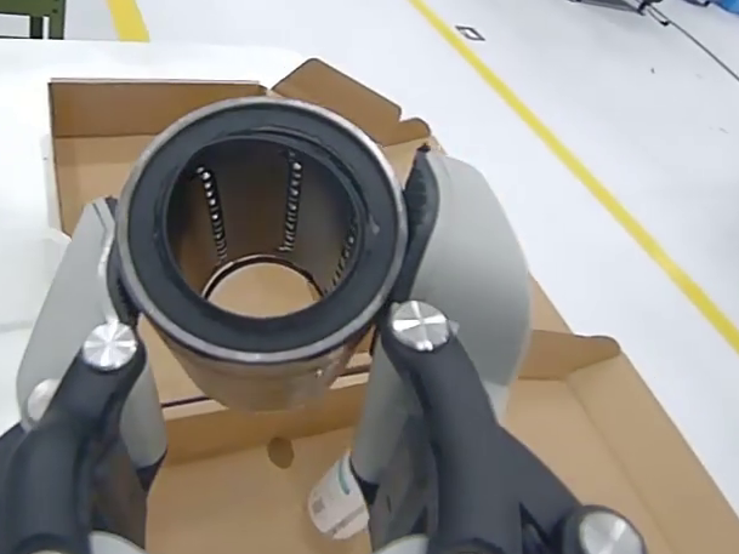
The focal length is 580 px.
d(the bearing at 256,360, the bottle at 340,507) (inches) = 12
